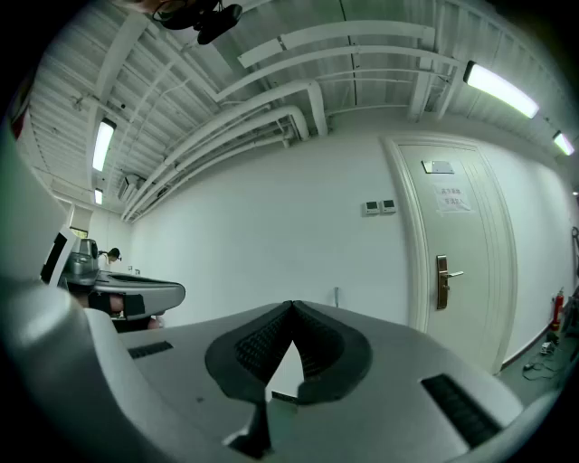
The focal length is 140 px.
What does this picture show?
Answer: It is a wide-angle view of a white-walled room with a closed door, exposed ceiling pipes and grey-white robot or gripper parts in the foreground.
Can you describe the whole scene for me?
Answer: A fisheye camera looks out over a smooth grey-white gripper body with dark parts in the middle, towards a plain white wall. A pale door with a metal handle stands on the right, and a red fire extinguisher is near the right edge. Overhead, white pipes run under a ribbed ceiling with bright strip lights.
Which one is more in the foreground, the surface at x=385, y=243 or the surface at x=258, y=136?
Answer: the surface at x=385, y=243
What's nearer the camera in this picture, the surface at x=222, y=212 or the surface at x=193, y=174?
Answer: the surface at x=222, y=212
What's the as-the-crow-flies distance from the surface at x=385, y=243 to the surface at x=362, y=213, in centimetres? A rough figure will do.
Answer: roughly 24cm
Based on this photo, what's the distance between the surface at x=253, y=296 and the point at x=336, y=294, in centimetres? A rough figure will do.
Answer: roughly 61cm
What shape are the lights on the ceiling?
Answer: They are long, narrow rectangles.
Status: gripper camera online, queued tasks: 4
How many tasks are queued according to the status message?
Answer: 4 tasks
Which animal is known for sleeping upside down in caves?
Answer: Bats are known for sleeping upside down in caves.
